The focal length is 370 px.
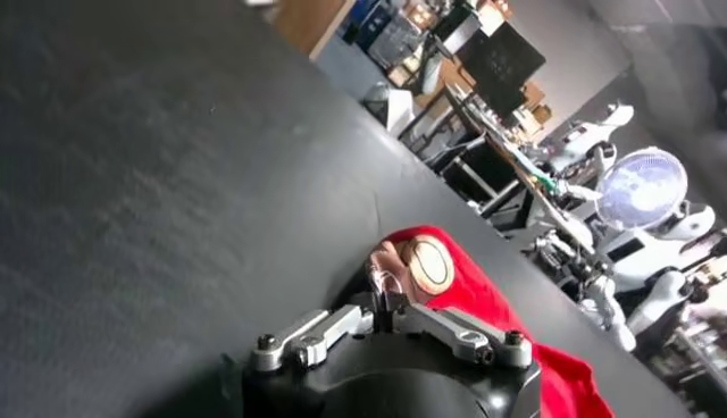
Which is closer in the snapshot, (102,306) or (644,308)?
(102,306)

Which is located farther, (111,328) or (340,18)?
(340,18)

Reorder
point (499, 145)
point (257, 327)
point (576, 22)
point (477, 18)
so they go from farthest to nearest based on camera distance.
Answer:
point (576, 22), point (477, 18), point (499, 145), point (257, 327)

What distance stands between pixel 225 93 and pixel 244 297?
18.7 cm

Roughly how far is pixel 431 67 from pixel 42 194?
380.4 cm

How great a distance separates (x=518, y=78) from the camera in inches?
78.99

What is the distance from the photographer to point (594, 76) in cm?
613.8

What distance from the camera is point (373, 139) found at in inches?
19.11

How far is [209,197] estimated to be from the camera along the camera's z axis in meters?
0.211

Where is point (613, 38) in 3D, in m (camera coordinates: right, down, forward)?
(3.927, -2.706, 5.804)

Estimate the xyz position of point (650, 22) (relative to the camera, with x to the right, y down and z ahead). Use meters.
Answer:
(4.045, -2.657, 5.223)

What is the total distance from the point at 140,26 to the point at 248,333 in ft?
0.813

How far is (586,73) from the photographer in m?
6.147

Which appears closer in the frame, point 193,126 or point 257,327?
point 257,327

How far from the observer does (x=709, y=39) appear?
15.886 feet

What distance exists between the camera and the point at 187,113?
0.813 feet

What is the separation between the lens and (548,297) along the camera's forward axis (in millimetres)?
576

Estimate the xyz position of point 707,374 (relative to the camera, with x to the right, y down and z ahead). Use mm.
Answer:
(2487, 1184, 2688)

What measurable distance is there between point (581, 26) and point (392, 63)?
3.095m

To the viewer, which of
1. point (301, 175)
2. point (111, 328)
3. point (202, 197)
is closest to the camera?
point (111, 328)

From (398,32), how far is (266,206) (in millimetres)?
6185

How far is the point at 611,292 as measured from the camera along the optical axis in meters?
1.580

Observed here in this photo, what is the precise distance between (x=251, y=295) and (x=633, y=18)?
7047 millimetres
